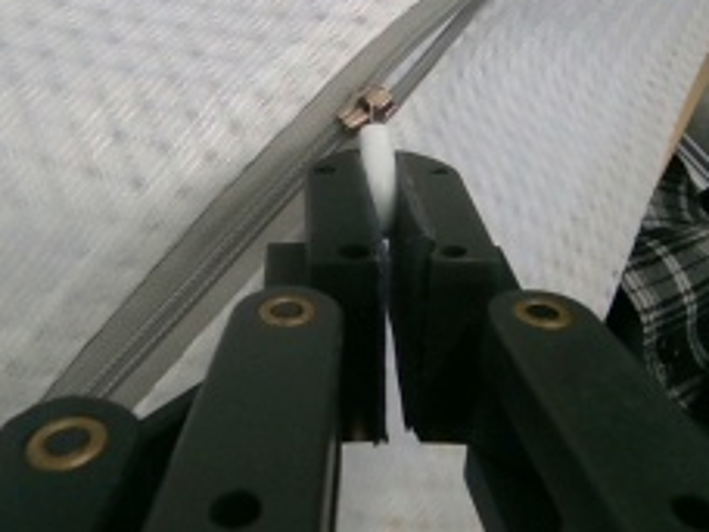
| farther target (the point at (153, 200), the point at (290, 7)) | the point at (290, 7) |
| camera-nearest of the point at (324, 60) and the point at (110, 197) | the point at (110, 197) |
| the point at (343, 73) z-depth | 176 millimetres |
